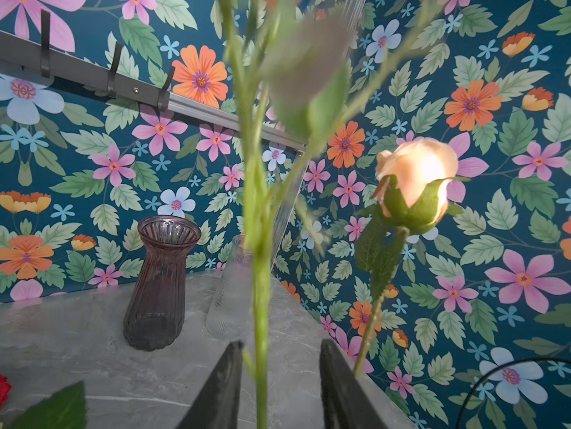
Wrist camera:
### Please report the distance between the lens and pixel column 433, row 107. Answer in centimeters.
About 52.1 cm from the camera.

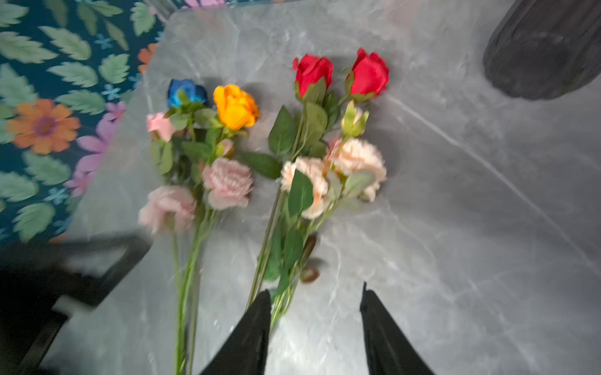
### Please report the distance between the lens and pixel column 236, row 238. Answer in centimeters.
About 30.7 cm from the camera.

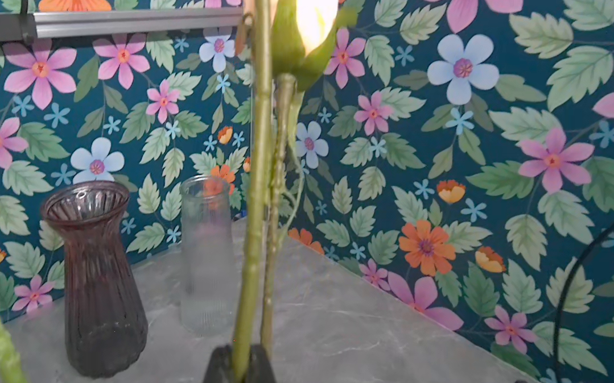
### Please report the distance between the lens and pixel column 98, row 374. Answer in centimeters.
About 46.4 cm from the camera.

